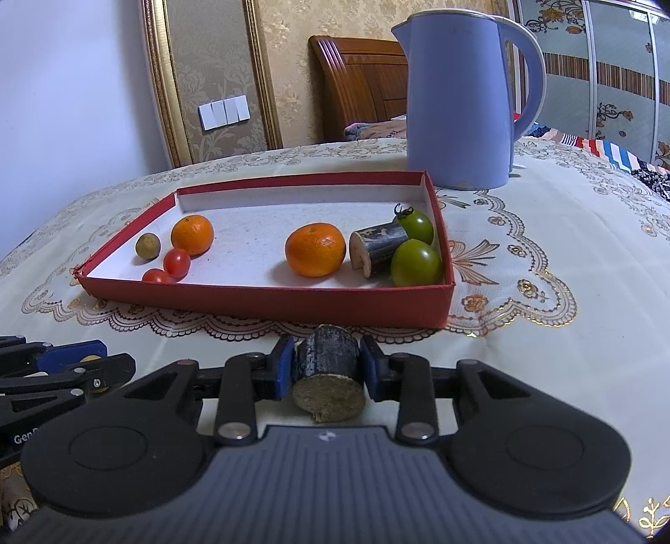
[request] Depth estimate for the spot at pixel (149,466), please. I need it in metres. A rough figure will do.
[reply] 0.04
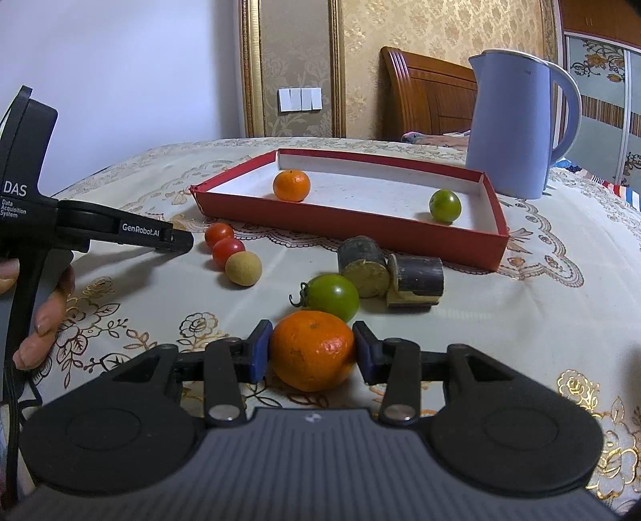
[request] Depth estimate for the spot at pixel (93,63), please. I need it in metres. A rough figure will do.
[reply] 0.66
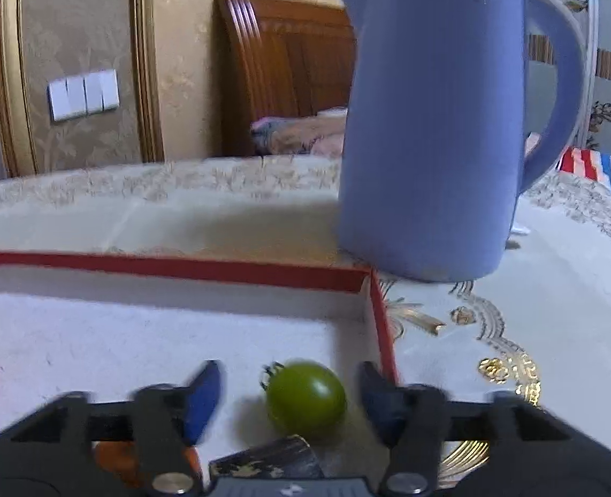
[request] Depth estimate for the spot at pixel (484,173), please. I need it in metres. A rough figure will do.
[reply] 0.25
